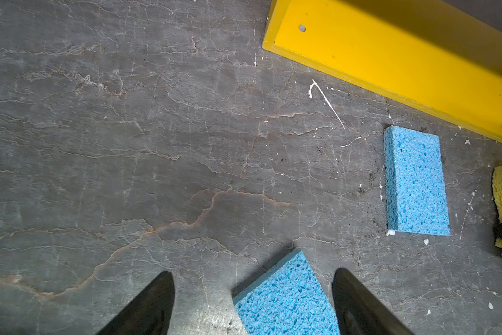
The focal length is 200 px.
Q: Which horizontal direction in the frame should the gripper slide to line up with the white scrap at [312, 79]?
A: Right.
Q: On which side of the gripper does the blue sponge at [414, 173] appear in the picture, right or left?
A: Right.
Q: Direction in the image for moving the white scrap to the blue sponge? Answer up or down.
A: Down.
